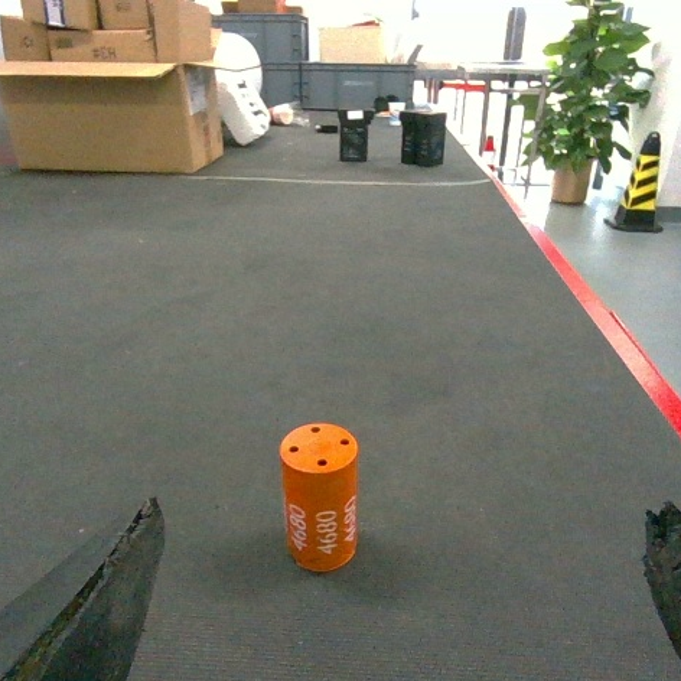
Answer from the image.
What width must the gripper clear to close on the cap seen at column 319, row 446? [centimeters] 4.3
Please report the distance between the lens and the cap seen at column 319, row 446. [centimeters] 32.5
